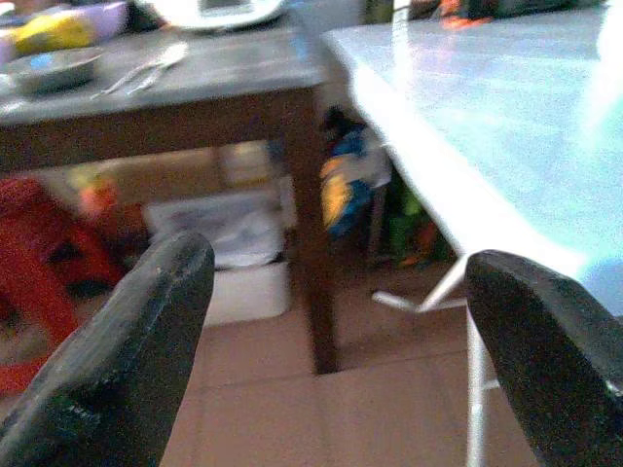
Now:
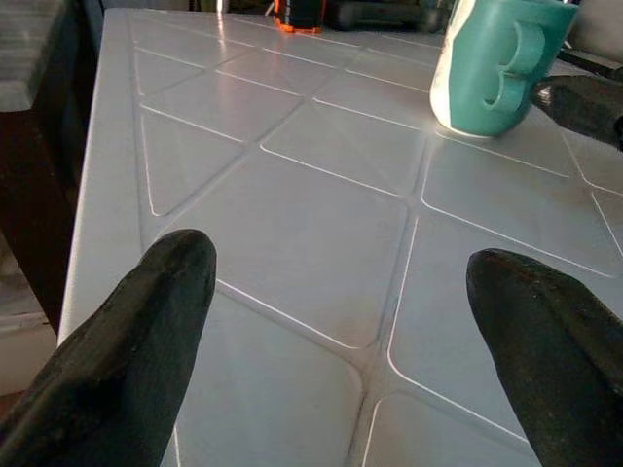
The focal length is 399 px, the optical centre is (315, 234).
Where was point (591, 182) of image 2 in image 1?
out of view
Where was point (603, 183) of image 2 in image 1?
out of view
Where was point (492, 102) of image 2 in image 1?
out of view
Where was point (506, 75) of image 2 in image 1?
out of view
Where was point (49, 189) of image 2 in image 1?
[318, 134]
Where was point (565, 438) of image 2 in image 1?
on the gripper
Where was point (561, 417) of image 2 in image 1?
on the gripper
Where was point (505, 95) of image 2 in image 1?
out of view
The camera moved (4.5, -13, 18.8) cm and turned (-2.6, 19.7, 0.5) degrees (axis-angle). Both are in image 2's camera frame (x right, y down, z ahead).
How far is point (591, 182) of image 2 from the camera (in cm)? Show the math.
In image 1: out of view, so can't triangulate
Depth ≈ 27.6 cm
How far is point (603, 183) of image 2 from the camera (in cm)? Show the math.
In image 1: out of view, so can't triangulate
Depth ≈ 27.7 cm
